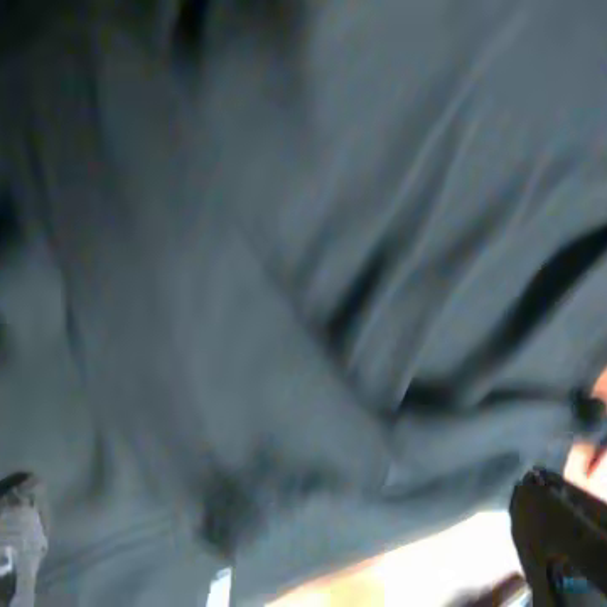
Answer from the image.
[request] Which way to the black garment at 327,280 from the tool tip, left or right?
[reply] Right
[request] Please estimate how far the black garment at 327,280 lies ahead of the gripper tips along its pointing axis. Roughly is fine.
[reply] 10 cm
